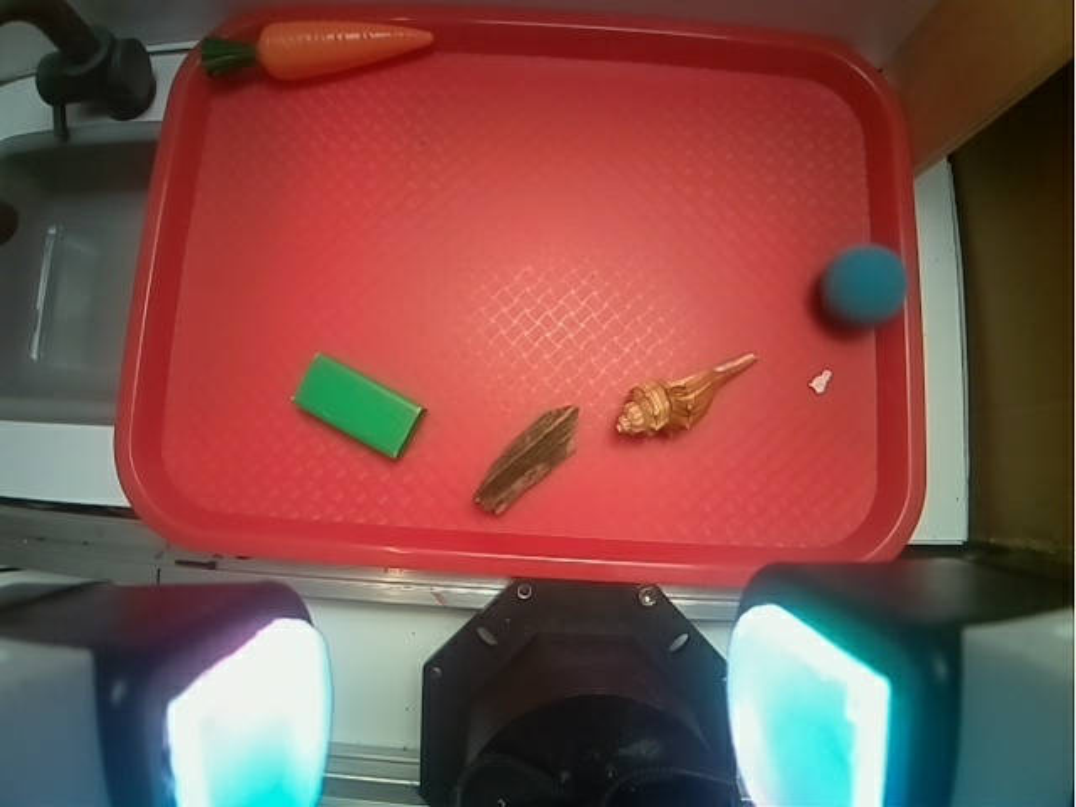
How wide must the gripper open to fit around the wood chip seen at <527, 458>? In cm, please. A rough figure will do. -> 2 centimeters
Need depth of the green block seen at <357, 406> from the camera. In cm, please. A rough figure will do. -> 27 centimeters
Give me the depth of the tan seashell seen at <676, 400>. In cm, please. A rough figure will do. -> 27 centimeters
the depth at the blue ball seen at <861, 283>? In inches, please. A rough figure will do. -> 10 inches
